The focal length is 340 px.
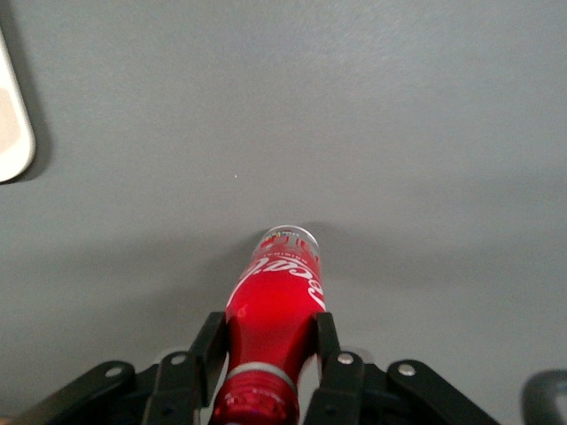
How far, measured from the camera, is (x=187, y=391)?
0.094m

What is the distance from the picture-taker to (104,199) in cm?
29.9

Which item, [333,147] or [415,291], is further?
[415,291]

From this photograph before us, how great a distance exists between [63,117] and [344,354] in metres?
0.296

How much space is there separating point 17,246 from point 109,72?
0.176 meters

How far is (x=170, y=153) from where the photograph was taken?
0.294 m

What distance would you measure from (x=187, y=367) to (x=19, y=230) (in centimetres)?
28.3

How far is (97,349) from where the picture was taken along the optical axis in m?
0.329

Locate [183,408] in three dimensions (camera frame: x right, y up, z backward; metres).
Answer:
(-0.026, -0.050, -0.087)

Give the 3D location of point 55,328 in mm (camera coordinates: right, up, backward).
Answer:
(-221, -110, -321)

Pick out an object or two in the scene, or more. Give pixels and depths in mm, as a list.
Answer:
- bottle [276,293]: 146 mm

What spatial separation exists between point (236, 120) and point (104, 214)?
14.4 cm

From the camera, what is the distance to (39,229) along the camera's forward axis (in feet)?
0.986

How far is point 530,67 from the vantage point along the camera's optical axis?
0.981ft

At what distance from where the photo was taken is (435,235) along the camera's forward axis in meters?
0.327

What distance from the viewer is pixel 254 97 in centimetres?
28.9

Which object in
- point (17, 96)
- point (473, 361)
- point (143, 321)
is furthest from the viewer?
point (473, 361)

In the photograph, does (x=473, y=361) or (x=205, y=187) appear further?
(x=473, y=361)
